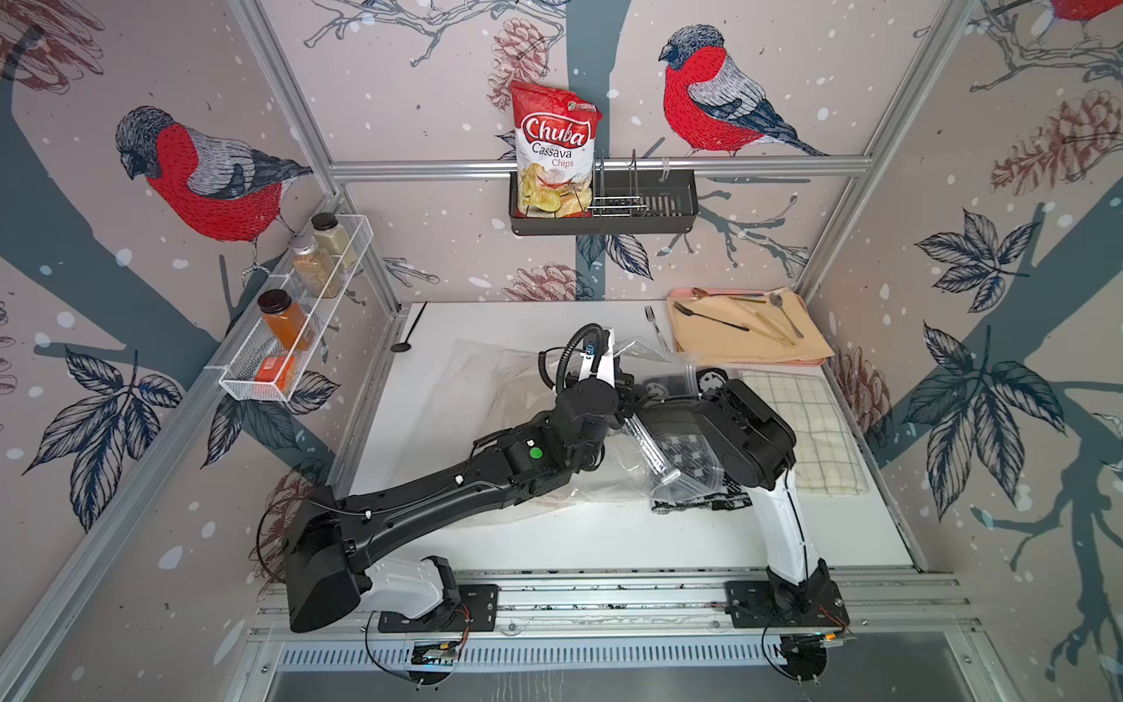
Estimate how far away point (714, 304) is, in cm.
122.1
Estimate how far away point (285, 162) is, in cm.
84.7
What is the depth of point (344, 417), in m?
1.043
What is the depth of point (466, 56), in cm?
81.6
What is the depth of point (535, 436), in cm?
54.7
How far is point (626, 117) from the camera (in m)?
0.914
